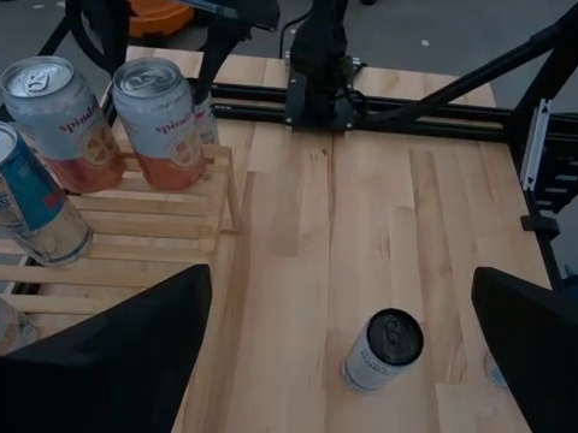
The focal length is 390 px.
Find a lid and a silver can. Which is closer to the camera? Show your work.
Lid: at (37, 76), depth ≈ 31.2 cm
Silver can: at (384, 353), depth ≈ 35.2 cm
Depths: 31.2 < 35.2
Closer to the camera: lid
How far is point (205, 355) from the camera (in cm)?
48.5
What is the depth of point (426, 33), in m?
2.449
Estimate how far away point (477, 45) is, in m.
2.421
